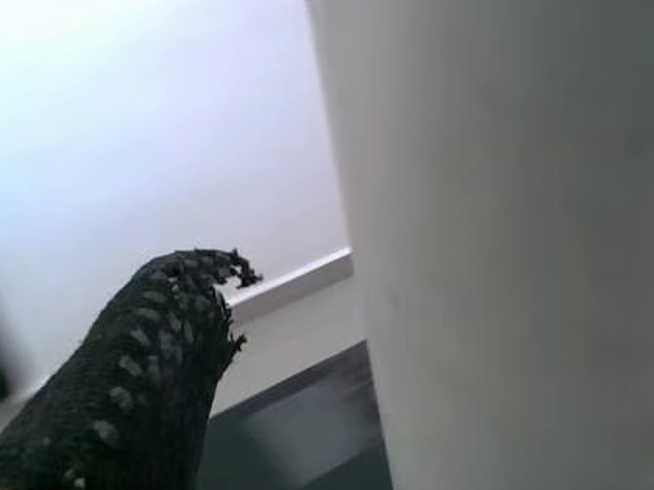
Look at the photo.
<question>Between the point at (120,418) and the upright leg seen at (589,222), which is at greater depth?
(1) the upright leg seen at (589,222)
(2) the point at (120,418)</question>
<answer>2</answer>
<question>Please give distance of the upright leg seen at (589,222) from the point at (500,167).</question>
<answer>7 millimetres</answer>
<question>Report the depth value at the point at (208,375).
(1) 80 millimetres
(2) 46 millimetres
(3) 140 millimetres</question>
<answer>1</answer>
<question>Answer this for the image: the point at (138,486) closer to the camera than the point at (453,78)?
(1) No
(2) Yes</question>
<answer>1</answer>
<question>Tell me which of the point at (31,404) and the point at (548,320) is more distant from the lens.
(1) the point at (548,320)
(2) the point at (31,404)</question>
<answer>2</answer>
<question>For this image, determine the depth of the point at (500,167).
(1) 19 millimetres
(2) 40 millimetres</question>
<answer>2</answer>
